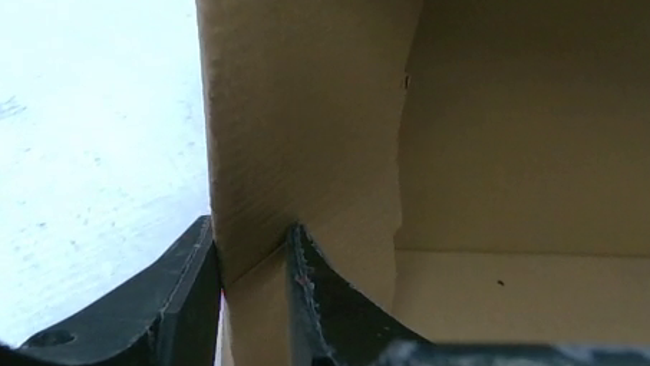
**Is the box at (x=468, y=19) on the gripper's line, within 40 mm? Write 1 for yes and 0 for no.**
0

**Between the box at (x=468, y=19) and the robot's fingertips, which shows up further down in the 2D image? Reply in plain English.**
In the 2D image, the robot's fingertips appear further down.

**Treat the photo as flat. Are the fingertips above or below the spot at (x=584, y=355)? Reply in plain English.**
In the photo, the fingertips are above the spot at (x=584, y=355).

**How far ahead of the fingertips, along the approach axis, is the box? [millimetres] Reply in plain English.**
49 mm ahead.

